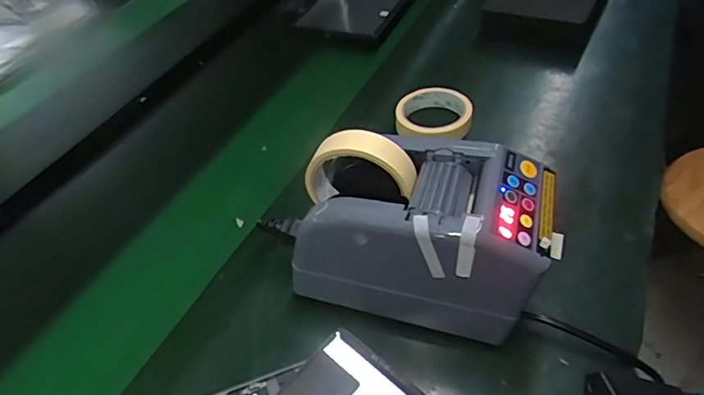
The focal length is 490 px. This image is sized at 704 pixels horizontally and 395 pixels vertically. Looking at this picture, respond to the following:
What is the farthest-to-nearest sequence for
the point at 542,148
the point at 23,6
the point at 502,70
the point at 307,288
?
the point at 23,6, the point at 502,70, the point at 542,148, the point at 307,288

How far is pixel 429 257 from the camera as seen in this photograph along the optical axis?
0.365m

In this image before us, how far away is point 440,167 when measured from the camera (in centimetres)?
40.4

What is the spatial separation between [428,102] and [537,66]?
207mm

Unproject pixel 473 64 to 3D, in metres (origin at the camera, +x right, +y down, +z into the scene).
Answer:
(0.205, -0.226, 0.828)

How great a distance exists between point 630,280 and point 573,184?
12.2 cm

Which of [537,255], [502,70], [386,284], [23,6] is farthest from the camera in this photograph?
[23,6]

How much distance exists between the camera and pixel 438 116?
671mm

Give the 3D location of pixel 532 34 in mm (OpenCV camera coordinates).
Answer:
(281, -255, 760)

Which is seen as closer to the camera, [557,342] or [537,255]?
[537,255]

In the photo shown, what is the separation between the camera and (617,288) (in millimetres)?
455

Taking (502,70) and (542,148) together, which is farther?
(502,70)

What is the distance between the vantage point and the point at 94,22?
1.065 m

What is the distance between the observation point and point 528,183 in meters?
0.381

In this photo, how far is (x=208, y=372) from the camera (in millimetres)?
443

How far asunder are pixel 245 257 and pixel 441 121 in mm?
328

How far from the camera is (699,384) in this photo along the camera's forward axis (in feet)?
3.578

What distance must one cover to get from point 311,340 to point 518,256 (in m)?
0.202

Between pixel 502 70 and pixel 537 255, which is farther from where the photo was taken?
pixel 502 70

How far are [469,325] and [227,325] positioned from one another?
0.228 m

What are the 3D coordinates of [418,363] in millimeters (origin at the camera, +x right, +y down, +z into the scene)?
(58, 143, 420)

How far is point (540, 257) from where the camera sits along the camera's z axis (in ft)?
1.115

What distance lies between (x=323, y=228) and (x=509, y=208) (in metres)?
0.145
